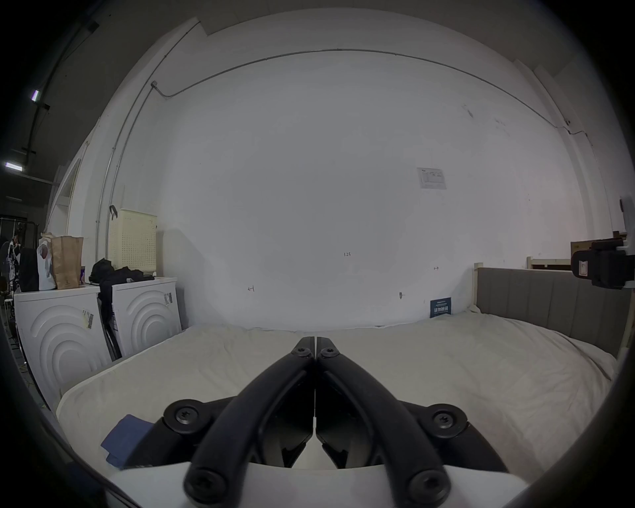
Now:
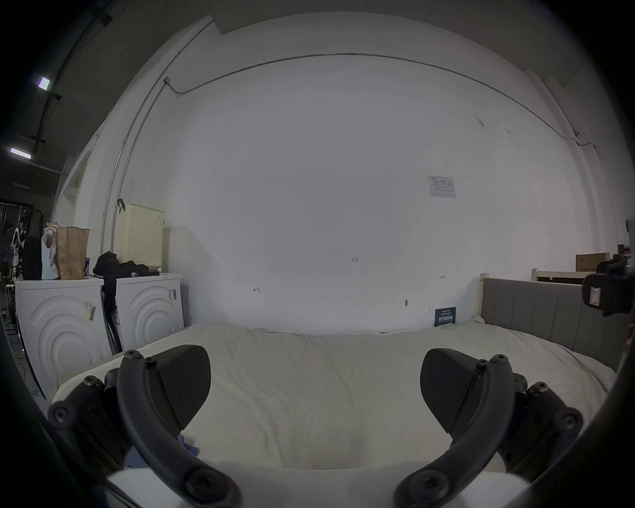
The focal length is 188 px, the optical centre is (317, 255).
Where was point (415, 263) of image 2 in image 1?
[408, 255]
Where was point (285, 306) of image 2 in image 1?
[280, 303]
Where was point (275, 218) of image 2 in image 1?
[265, 216]
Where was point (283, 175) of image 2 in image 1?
[272, 173]
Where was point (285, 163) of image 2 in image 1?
[274, 161]
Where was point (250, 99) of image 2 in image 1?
[237, 99]
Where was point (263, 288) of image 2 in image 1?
[257, 287]
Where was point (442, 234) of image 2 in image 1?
[434, 226]
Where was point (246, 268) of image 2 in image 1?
[240, 268]
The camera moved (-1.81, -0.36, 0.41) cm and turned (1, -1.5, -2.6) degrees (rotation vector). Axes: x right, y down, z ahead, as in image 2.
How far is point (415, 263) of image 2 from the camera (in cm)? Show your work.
Match in image 1: (408, 255)
Lens distortion: too large to triangulate
Depth by eye ≈ 111.1 cm
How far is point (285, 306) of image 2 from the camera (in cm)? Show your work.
Match in image 1: (280, 303)
Lens distortion: small
Without the rotation = (280, 303) rotated by (-1, 1.5, 2.6) degrees = (283, 305)
Disparity in x = 283 - 285 = -2 px, too small to triangulate
Depth by eye ≈ 117.6 cm
